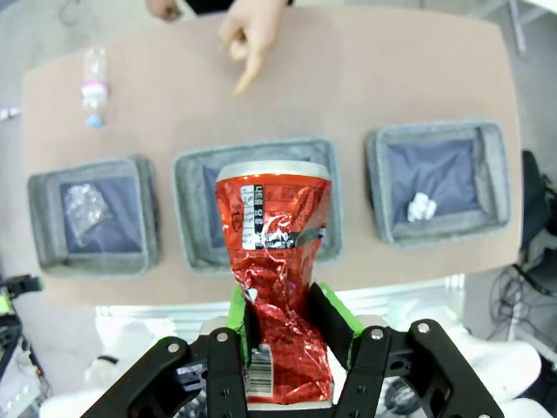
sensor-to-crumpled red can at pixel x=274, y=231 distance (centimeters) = 12
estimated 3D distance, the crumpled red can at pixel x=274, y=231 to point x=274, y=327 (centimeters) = 4
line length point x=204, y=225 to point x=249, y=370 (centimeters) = 51
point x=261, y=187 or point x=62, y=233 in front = point x=261, y=187
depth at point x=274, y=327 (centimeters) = 13
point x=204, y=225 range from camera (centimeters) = 61
